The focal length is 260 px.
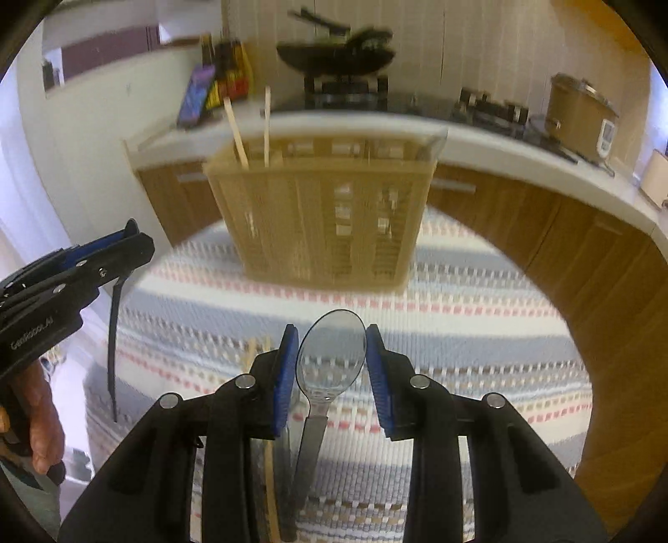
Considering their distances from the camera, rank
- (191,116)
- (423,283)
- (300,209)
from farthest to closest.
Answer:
(191,116) > (423,283) > (300,209)

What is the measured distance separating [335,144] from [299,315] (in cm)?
17.5

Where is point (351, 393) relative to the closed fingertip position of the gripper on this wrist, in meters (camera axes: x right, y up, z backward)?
(0.015, -0.067, -0.072)

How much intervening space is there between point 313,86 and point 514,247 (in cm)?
67.0

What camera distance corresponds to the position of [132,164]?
458 millimetres

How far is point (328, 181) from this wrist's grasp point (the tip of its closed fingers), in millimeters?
122

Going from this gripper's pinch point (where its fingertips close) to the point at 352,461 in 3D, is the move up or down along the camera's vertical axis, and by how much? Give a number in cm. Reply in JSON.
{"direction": "down", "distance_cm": 11.3}

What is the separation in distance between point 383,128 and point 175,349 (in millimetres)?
410

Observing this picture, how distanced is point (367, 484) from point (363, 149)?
297 millimetres

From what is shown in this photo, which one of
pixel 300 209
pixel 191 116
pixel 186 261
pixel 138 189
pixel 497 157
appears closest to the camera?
pixel 300 209

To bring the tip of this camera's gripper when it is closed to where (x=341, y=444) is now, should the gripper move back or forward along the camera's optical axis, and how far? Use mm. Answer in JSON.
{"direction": "forward", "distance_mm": 43}

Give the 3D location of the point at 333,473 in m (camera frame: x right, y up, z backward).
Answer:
(0.001, -0.158, -0.155)

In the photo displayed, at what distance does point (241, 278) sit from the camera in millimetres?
292

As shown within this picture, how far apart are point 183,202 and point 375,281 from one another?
542mm

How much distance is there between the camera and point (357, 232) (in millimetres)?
228

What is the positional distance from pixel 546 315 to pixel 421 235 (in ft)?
0.654

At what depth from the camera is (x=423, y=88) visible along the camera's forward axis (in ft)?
2.344

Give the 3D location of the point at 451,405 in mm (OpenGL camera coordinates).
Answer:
(36, -41, -65)

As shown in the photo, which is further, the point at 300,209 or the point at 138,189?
the point at 138,189

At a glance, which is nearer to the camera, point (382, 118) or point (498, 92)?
point (382, 118)

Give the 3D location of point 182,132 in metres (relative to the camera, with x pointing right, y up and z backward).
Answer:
(-0.342, 0.317, -0.450)

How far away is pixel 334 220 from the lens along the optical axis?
22.0 centimetres

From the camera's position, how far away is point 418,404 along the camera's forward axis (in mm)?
71

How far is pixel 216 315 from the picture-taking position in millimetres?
259

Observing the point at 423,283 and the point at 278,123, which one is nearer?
the point at 423,283

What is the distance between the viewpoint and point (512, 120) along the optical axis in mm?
454

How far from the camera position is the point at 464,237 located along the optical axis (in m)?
0.318
